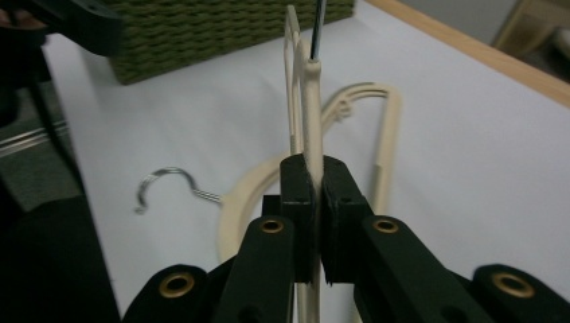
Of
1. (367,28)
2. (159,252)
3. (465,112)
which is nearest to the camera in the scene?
(159,252)

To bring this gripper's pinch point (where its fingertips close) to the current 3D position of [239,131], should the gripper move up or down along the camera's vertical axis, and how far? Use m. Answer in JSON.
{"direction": "up", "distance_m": 0.038}

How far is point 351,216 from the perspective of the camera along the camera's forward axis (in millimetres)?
79

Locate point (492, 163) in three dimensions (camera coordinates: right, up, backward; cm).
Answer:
(20.6, -0.2, -28.7)

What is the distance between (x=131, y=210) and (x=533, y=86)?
0.516 meters

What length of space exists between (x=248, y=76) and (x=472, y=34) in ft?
4.521

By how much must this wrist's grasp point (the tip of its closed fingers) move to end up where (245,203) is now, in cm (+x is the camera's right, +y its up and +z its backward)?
(-4.2, -3.0, -13.9)

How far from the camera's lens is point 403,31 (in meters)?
0.452

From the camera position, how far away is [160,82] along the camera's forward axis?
1.179 feet

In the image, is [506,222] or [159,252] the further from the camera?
[506,222]

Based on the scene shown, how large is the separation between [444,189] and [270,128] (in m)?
0.178

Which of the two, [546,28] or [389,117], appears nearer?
[389,117]

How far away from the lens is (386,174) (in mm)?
272

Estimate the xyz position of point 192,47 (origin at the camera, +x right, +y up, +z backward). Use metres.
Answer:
(-0.116, 0.143, -0.368)

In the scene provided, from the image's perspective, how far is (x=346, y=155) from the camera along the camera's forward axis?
29.1 cm

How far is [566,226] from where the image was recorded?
0.802 ft

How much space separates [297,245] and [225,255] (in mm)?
158

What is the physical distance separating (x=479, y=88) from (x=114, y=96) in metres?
0.444

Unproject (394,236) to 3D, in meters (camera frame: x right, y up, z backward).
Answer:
(0.026, -0.018, -0.070)

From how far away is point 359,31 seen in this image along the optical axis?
45.0cm

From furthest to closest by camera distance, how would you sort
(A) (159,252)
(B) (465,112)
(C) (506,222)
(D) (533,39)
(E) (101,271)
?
(D) (533,39) > (B) (465,112) > (E) (101,271) > (C) (506,222) > (A) (159,252)

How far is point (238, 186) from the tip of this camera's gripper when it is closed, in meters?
0.160

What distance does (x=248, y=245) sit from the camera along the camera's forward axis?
0.066m

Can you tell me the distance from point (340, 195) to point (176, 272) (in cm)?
4.6

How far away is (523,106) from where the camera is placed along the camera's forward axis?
13.46 inches

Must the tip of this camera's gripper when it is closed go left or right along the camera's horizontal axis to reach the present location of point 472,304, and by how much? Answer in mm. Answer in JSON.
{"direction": "right", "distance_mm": 24}
